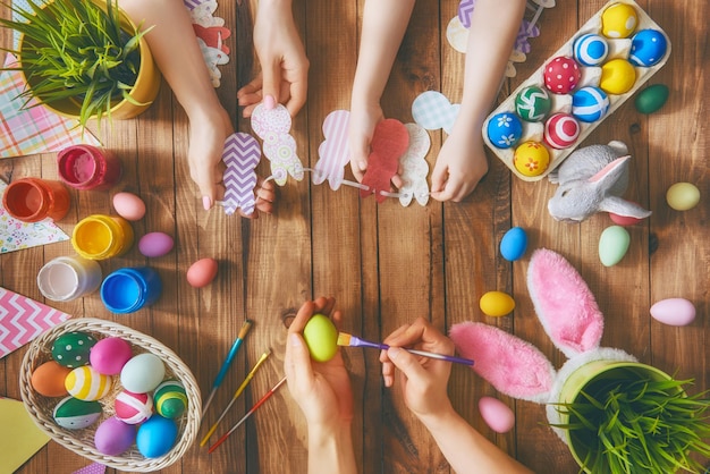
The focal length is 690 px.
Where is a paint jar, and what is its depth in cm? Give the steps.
Position in the image: (68, 278)
Opposite edges: (37, 284), (100, 272)
Apparent span = sqrt((100 - 37)^2 + (284 - 272)^2) = 64 px
Physical span: about 7.2 cm
Distance = focal length * physical span / apparent span = 690 * 7.2 / 64 = 77.6 cm
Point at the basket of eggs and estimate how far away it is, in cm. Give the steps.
Position in the image: (110, 395)
Opposite edges: (26, 354), (194, 436)
Apparent span = sqrt((194 - 26)^2 + (436 - 354)^2) = 187 px
Physical span: about 20.8 cm
Distance = focal length * physical span / apparent span = 690 * 20.8 / 187 = 76.7 cm
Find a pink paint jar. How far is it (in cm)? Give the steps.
Position in the image: (89, 167)
Opposite edges: (57, 162), (120, 172)
Apparent span = sqrt((120 - 57)^2 + (172 - 162)^2) = 64 px
Physical span: about 7.3 cm
Distance = focal length * physical span / apparent span = 690 * 7.3 / 64 = 78.7 cm
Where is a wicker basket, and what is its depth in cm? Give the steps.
Position in the image: (87, 433)
Opposite edges: (24, 361), (196, 431)
Apparent span = sqrt((196 - 24)^2 + (431 - 361)^2) = 186 px
Physical span: about 20.6 cm
Distance = focal length * physical span / apparent span = 690 * 20.6 / 186 = 76.4 cm
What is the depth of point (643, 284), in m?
0.814
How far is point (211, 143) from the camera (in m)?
0.792
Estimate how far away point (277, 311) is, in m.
0.825
